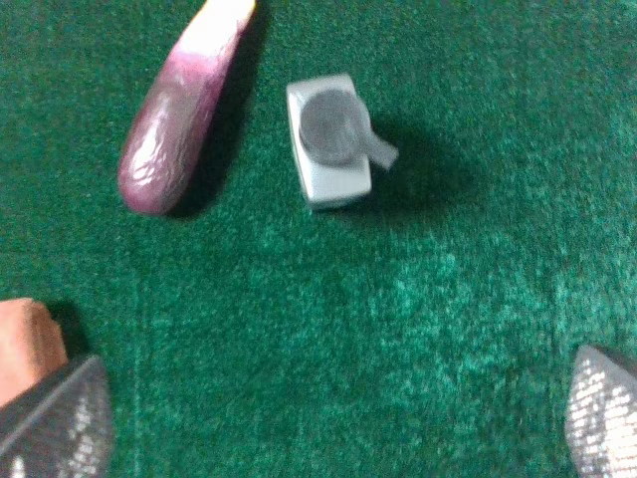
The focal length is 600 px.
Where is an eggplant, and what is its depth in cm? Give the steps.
Pixel: (164, 141)
Edge pixels: (149, 89), (213, 112)
Apparent size = √((213 - 149)² + (112 - 89)²) = 68 px
Actual size ≈ 3.9 cm
Depth = focal length · actual size / apparent size = 600 · 3.9 / 68 = 34.4 cm
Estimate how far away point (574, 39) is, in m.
0.412
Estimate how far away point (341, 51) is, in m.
0.406
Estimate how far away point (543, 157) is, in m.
0.412
